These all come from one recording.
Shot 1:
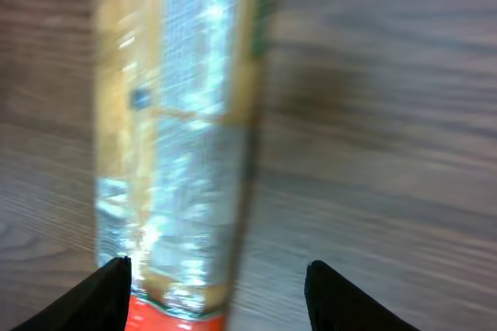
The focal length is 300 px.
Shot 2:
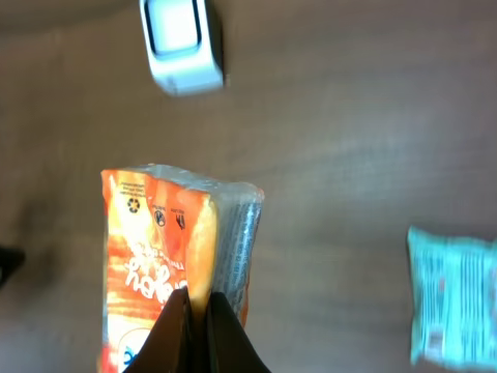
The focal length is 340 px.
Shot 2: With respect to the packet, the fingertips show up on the left side of the frame.
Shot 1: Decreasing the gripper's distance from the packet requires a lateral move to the left.
